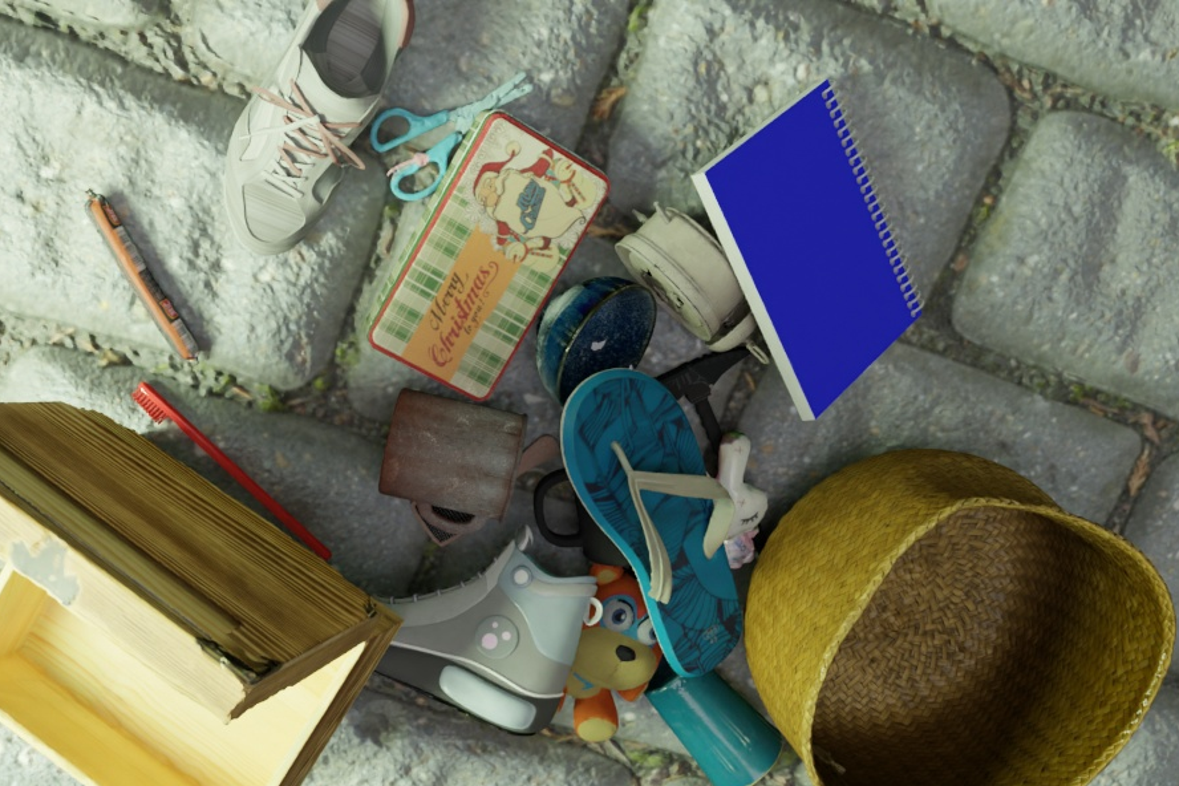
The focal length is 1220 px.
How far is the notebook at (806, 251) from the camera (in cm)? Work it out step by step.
Edges: (759, 127), (869, 367)
Actual size across the view ≈ 20.5 cm
Size in the image = √((869 - 759)² + (367 - 127)²) = 264 px
Distance from the camera = focal length · actual size / size in the image = 1220 · 20.5 / 264 = 94.7 cm
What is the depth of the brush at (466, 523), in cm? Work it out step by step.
Edges: (424, 527), (559, 454)
Actual size across the view ≈ 13.0 cm
Size in the image = √((559 - 424)² + (527 - 454)²) = 153 px
Distance from the camera = focal length · actual size / size in the image = 1220 · 13.0 / 153 = 103.7 cm
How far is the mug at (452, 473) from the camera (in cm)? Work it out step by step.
Edges: (466, 402), (435, 538)
Actual size across the view ≈ 11.3 cm
Size in the image = √((466 - 435)² + (538 - 402)²) = 139 px
Distance from the camera = focal length · actual size / size in the image = 1220 · 11.3 / 139 = 99.2 cm
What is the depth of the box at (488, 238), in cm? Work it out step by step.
Edges: (550, 140), (417, 371)
Actual size across the view ≈ 20.7 cm
Size in the image = √((550 - 417)² + (371 - 140)²) = 267 px
Distance from the camera = focal length · actual size / size in the image = 1220 · 20.7 / 267 = 94.6 cm
